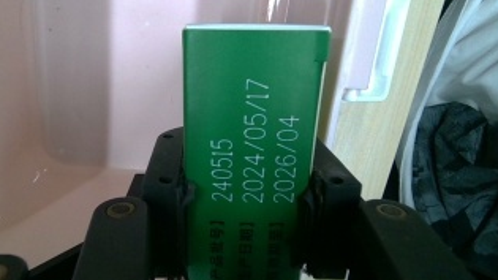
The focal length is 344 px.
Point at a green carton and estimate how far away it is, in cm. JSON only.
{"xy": [255, 164], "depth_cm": 7.9}
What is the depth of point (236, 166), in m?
0.079
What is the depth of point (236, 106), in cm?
7.6
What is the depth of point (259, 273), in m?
0.086
